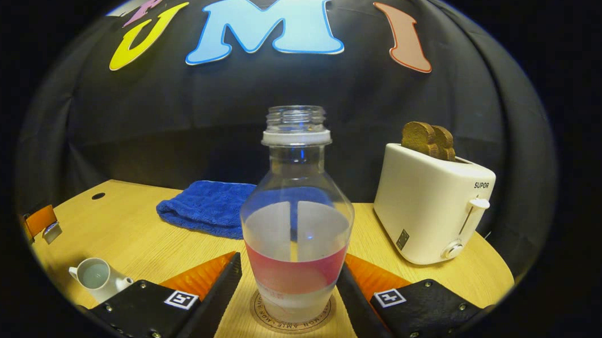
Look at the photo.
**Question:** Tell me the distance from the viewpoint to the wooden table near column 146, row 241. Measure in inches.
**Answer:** The wooden table near column 146, row 241 appears at a camera distance of 7.4 in.

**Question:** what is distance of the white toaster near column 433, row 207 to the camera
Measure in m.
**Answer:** Looking through the camera, the white toaster near column 433, row 207 is about 0.162 m away.

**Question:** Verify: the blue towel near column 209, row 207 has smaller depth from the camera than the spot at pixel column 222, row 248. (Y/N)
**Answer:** N.

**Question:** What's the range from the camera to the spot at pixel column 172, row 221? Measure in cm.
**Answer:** The camera is separated from the spot at pixel column 172, row 221 by 24.6 cm.

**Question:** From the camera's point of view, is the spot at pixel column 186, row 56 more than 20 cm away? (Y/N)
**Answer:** Y.

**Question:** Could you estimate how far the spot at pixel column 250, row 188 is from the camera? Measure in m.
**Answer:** Along the camera's viewing axis, the spot at pixel column 250, row 188 is 0.361 m out.

